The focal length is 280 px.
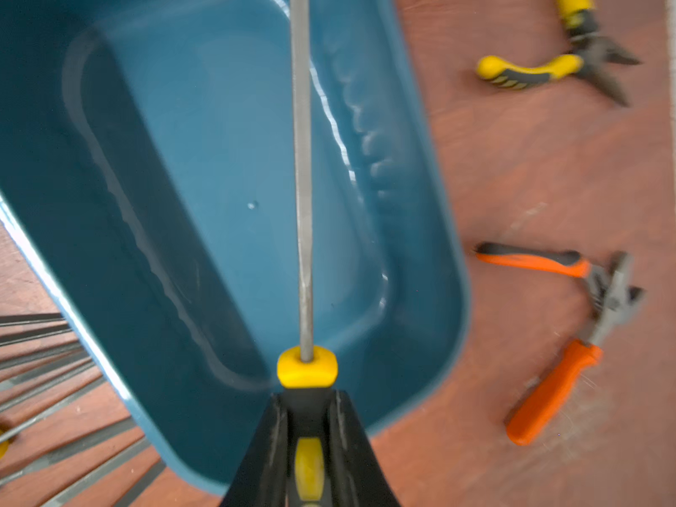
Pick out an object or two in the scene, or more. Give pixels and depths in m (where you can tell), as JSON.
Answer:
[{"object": "box", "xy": [189, 131], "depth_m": 0.152}, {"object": "file", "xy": [303, 175]}]

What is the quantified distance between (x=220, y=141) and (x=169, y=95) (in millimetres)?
33

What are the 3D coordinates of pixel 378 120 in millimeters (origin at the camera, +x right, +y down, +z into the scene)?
(20, -65, 151)

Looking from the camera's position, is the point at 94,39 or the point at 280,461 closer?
the point at 280,461

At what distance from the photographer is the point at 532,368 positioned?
28.5 centimetres

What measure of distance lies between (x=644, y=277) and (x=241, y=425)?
39.7 centimetres

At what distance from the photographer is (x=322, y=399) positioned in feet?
0.25

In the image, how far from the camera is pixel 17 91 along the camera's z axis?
10.5cm

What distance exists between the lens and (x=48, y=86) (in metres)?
0.12

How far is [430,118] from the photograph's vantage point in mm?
204

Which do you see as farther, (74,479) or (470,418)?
(470,418)

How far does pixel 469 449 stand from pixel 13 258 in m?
0.37

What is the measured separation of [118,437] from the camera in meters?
0.17

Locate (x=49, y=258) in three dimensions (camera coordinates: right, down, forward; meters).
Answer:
(-0.107, 0.002, 0.095)

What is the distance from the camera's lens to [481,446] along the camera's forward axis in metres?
0.28

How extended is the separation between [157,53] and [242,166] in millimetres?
68

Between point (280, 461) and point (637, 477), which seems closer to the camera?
point (280, 461)

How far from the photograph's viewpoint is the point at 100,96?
0.14 metres
